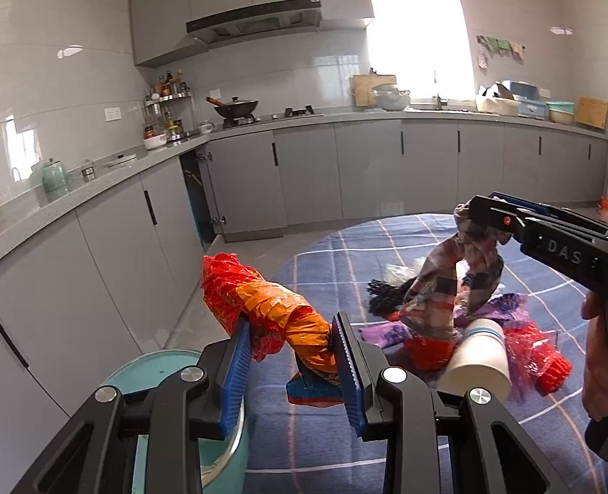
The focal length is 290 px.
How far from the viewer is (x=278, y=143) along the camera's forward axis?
1.741 meters

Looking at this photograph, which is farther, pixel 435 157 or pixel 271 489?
pixel 435 157

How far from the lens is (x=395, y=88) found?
1.666 meters

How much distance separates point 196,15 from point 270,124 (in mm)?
1064

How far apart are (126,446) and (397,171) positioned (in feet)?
6.436

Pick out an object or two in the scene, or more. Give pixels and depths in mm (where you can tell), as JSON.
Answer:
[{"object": "teal bin", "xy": [177, 364]}, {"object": "blue checked tablecloth", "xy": [329, 435], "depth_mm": 216}, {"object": "crumpled red-and-orange plastic bag", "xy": [263, 307], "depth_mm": 107}, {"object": "paper cup", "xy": [478, 359], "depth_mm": 199}]

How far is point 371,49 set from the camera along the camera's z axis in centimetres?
190.9

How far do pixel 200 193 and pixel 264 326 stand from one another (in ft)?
6.421

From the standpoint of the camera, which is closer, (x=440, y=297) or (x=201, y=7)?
(x=440, y=297)

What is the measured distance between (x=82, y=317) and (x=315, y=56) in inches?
89.24

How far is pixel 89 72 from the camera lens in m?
1.160

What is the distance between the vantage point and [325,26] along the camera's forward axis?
1.714 m

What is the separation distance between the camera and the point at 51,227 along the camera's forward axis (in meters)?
0.535

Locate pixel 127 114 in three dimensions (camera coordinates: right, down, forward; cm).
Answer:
(-123.1, -94.3, 163.0)

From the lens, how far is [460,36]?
1.789 meters

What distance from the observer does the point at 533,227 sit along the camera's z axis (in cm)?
11.5

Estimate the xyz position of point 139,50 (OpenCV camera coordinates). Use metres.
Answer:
(-1.216, -1.495, 1.570)

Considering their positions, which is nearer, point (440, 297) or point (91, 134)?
point (440, 297)
